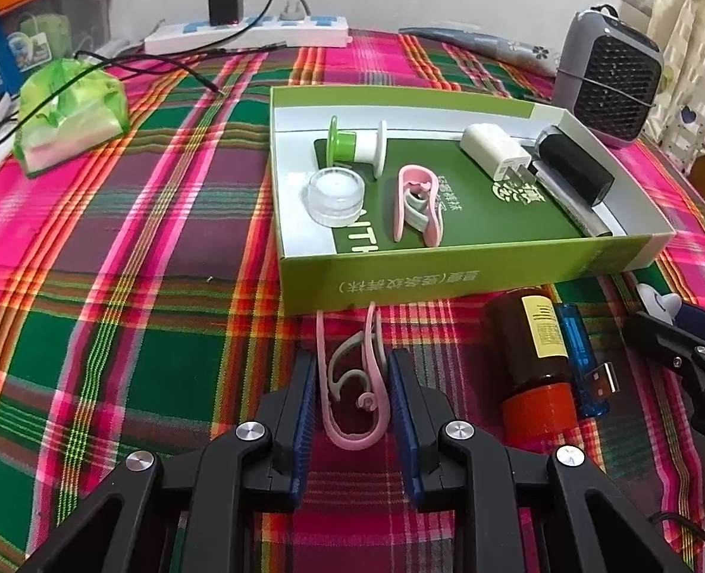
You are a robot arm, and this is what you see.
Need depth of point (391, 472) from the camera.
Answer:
about 4.6 inches
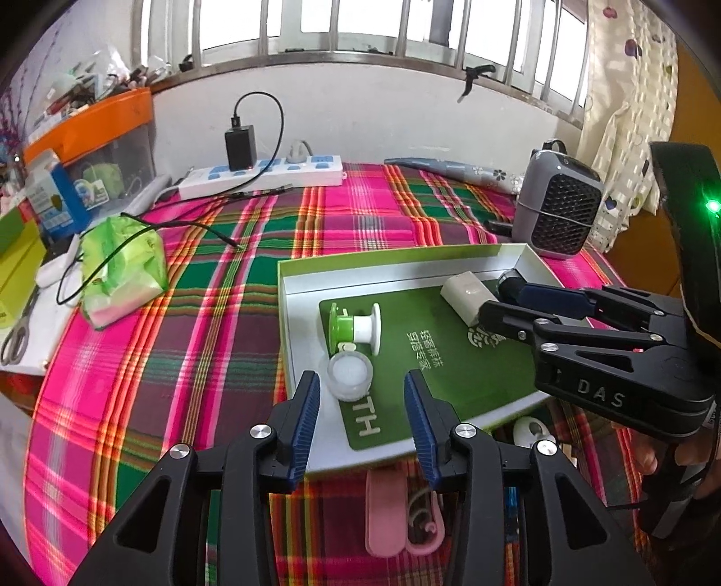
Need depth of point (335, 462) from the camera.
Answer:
about 5.4 inches
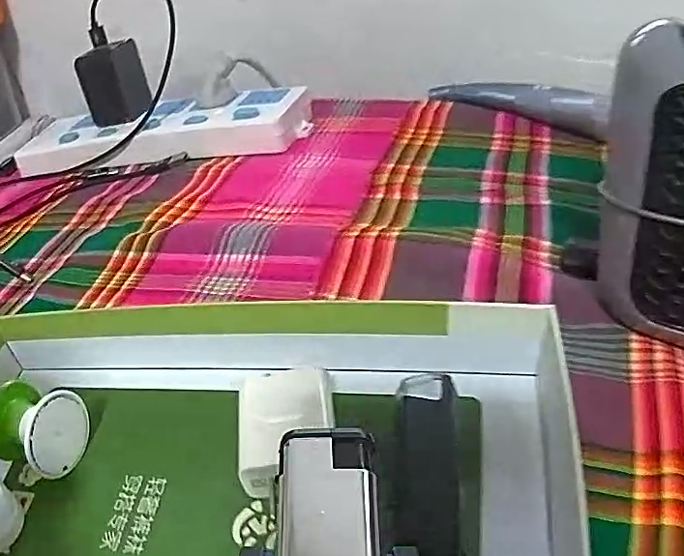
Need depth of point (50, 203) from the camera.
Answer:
about 16.5 inches
